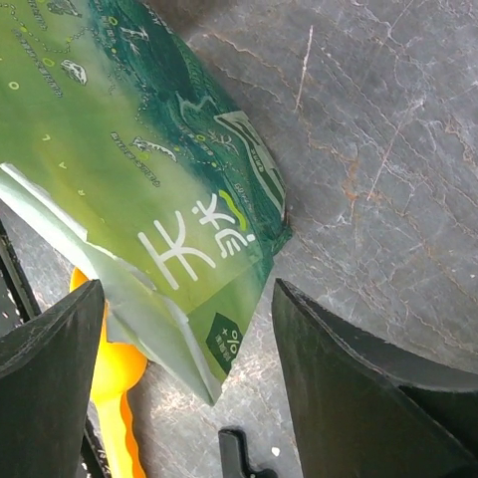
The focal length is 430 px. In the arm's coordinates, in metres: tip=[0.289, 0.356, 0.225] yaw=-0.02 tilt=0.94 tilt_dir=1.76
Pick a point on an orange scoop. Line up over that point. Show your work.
Orange scoop: pixel (121, 362)
Spot straight below the gripper: (215, 281)
Gap right in the picture ~ -0.102 m
Gap up in the picture ~ -0.075 m
Picture right, in the arm's axes = (cos(yaw), sin(yaw)) = (cos(-0.02), sin(-0.02)) = (1.000, -0.020)
Picture up, in the arm's axes = (-sin(yaw), cos(yaw)) = (0.020, 1.000)
Move = gap right * picture right + gap up * picture up = -0.102 * (1.000, -0.020) + (-0.075) * (0.020, 1.000) = (-0.103, -0.073) m
New position = tip + move = (0.289, 0.356) + (-0.103, -0.073) = (0.186, 0.283) m
Distance to move = sqrt((-0.103)**2 + (-0.073)**2) = 0.126 m
Lined up to begin with (within 0.02 m)? 0.126 >= 0.02, so no
